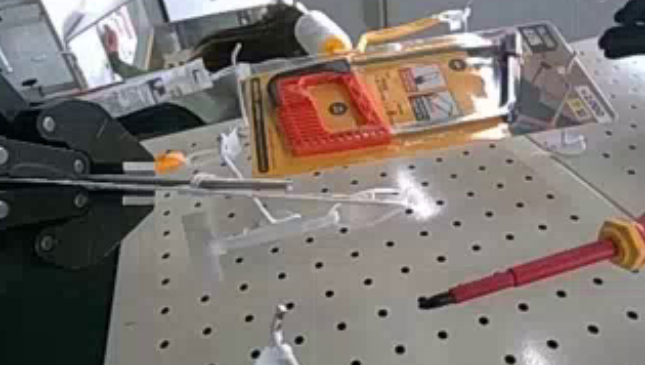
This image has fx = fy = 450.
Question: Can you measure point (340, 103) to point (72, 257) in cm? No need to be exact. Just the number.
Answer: 25

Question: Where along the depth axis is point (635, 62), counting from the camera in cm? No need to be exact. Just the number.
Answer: 55

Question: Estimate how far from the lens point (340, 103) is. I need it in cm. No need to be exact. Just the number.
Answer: 35

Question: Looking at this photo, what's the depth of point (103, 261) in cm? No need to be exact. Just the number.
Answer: 38

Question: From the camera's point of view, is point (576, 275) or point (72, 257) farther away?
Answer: point (576, 275)

